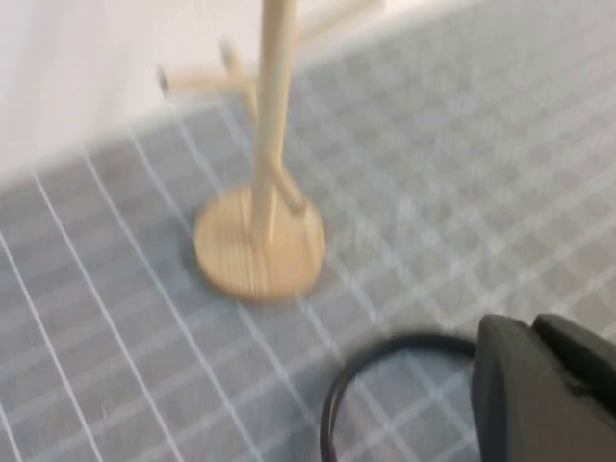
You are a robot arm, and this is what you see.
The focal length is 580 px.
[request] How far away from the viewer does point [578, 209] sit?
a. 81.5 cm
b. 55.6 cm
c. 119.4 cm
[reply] b.
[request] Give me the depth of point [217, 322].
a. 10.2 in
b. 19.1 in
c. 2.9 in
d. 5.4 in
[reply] b.
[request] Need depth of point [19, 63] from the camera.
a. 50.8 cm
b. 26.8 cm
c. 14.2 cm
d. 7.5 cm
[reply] a.
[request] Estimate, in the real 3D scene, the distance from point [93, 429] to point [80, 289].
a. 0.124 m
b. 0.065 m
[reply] a.
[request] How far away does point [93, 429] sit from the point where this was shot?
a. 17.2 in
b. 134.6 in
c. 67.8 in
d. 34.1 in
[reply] a.
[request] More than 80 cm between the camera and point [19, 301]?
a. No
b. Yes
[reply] a.
